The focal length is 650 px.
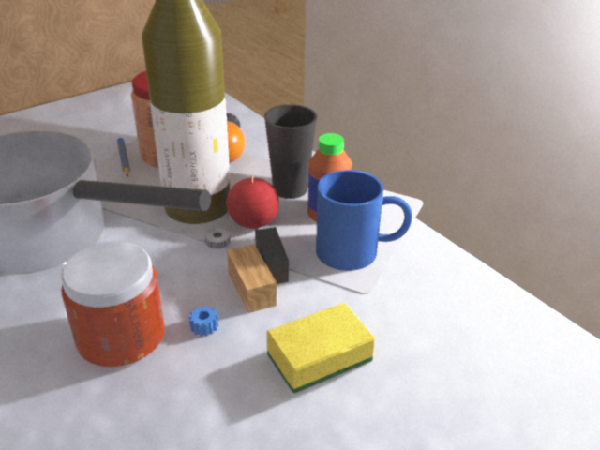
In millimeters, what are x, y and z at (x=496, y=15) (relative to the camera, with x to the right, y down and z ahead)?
(297, -317, 990)

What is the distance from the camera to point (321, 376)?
0.62 meters

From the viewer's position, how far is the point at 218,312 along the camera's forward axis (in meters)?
0.71

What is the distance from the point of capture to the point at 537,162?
3.358 feet

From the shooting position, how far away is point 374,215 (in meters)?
0.73

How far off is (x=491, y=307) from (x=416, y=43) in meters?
0.59

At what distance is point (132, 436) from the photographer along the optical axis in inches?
22.81

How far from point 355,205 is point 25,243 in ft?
1.21

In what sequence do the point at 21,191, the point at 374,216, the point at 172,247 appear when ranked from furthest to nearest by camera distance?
the point at 21,191 > the point at 172,247 > the point at 374,216

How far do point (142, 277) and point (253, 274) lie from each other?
13.9 cm

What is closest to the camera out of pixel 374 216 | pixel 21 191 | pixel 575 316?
pixel 374 216

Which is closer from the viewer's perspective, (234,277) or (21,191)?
(234,277)

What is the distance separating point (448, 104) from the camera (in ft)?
3.71

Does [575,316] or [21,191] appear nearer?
[21,191]

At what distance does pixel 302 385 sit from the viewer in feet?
2.04

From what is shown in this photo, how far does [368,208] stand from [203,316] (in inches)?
8.35

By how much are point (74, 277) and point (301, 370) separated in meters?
0.23

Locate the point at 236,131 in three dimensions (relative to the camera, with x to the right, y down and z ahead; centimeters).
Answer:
(-9.0, -13.2, 92.5)

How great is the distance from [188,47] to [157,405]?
1.208ft

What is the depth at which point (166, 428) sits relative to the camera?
58.6 cm

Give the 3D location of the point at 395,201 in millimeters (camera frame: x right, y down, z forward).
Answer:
(108, -27, 741)

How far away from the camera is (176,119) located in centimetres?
74.6

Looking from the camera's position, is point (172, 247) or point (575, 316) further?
point (575, 316)
